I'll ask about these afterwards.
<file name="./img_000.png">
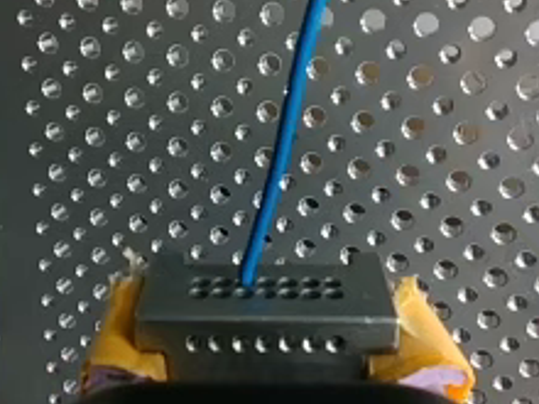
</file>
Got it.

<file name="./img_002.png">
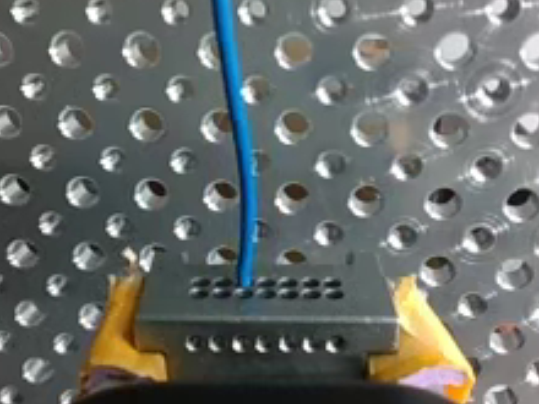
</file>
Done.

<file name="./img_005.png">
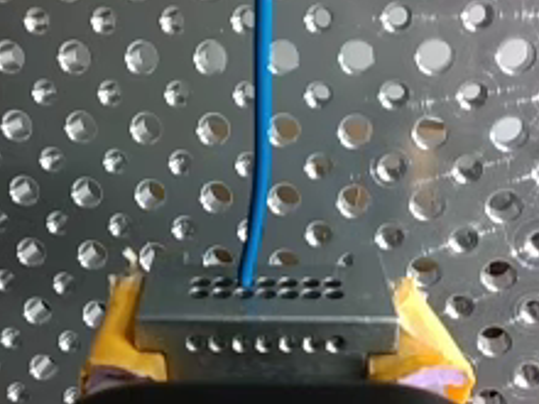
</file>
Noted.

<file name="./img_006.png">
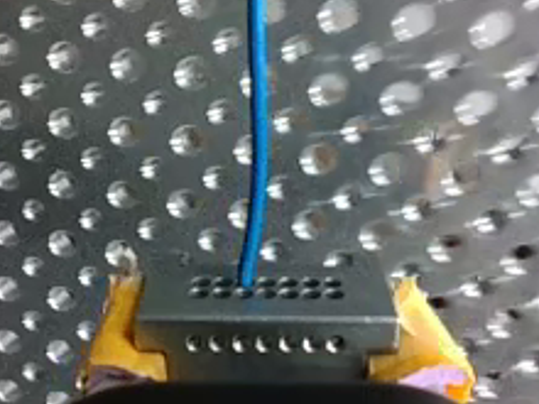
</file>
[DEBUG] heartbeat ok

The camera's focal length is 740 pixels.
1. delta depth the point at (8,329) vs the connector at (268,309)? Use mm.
~138 millimeters
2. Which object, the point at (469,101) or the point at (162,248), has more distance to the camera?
The point at (162,248)
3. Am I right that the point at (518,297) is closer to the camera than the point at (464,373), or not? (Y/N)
N
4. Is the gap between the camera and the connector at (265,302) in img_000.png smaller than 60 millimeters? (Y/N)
N
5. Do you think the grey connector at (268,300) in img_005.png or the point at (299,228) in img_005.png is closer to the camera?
The grey connector at (268,300) in img_005.png
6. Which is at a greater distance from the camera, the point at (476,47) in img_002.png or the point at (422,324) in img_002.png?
The point at (476,47) in img_002.png
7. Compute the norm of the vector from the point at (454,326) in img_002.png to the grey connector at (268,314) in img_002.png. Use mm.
~109 millimeters
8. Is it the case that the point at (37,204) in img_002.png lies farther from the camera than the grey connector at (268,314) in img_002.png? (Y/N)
Y
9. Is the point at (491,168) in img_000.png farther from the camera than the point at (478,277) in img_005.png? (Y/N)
Y
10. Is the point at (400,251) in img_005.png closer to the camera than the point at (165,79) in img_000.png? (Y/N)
Y
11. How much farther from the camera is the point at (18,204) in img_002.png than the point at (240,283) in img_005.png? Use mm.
90 millimeters
